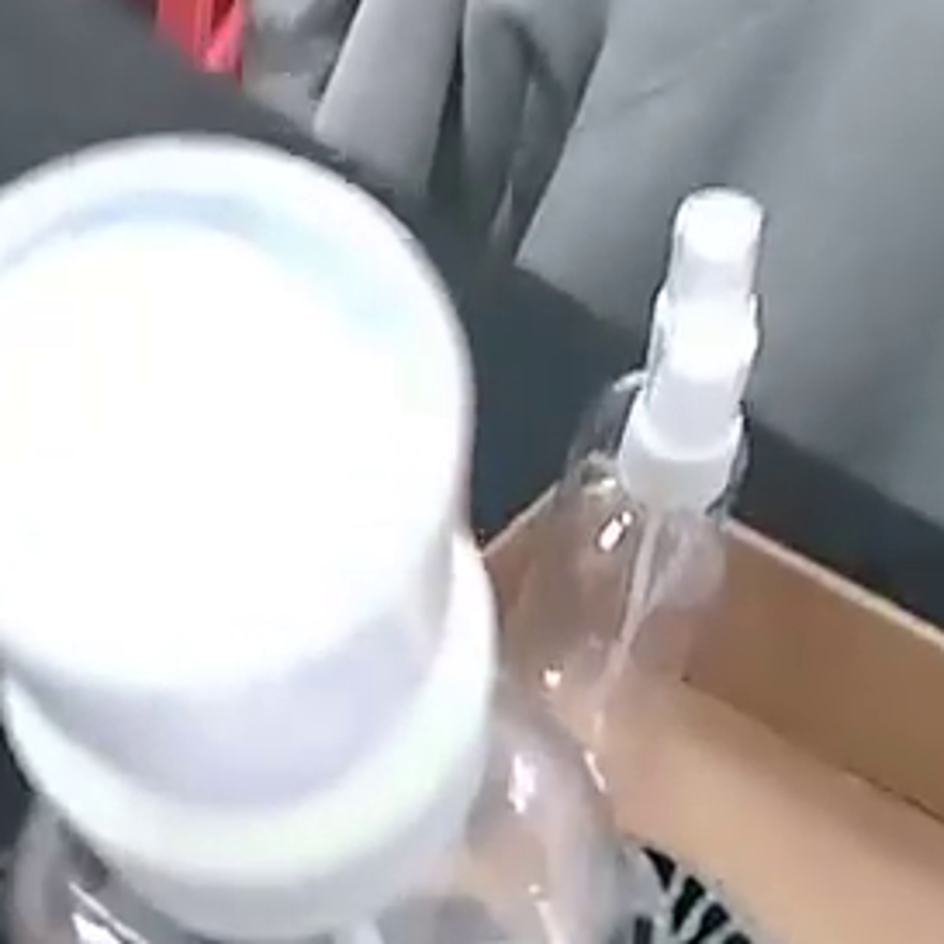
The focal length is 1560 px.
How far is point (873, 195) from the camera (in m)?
0.704
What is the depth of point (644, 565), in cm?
35.1
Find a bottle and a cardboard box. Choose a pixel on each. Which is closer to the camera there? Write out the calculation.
Bottle: at (627, 558), depth ≈ 35.2 cm
Cardboard box: at (897, 800), depth ≈ 40.3 cm
Depths: 35.2 < 40.3
Closer: bottle
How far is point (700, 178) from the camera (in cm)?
74.5
